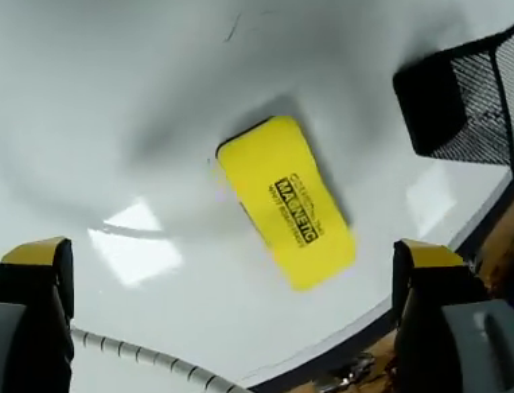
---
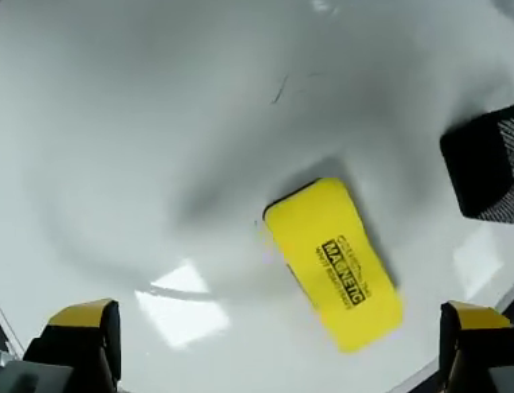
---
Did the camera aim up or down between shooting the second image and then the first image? Down.
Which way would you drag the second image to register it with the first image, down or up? Up.
